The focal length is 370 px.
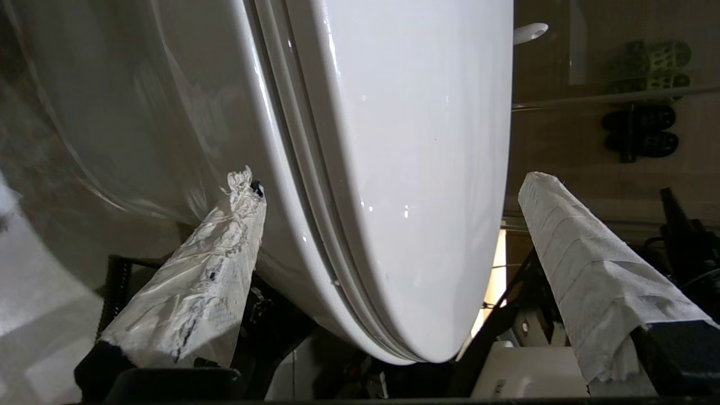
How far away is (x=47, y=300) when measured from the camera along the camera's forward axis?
1.534ft

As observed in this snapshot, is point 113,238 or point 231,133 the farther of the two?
point 113,238

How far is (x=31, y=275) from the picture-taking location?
455 mm

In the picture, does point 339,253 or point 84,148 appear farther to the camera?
point 84,148

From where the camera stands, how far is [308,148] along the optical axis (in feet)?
0.651

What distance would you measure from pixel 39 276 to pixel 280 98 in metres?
0.476

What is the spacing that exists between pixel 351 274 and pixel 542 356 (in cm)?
34.0

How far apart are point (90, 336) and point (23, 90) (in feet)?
1.088

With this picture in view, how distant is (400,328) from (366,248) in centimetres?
7.7

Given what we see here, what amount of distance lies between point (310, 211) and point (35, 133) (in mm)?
453

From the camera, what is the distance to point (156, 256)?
57.0 cm

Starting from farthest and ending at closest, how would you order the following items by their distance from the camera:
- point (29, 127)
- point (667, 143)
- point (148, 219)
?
point (667, 143) > point (148, 219) > point (29, 127)

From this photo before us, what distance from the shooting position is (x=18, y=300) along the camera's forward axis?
446mm

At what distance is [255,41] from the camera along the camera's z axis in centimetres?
17.7

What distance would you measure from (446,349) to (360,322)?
0.112 meters

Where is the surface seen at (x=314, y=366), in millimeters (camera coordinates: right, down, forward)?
(-62, 217, 504)

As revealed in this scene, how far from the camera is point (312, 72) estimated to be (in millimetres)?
179

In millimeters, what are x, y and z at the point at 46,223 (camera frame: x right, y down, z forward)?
(-400, 18, 466)

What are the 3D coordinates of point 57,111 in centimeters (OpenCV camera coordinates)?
(-38.5, -12.4, 46.3)

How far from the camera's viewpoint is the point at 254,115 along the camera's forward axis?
19.2 centimetres

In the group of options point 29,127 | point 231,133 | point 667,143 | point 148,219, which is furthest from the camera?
point 667,143

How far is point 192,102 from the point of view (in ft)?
0.712
